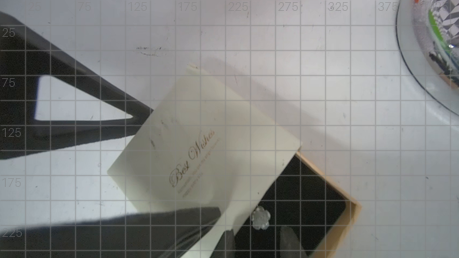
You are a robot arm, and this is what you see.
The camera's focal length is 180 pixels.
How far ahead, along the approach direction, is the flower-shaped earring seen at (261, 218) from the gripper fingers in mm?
23mm
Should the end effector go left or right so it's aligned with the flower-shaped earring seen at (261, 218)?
right
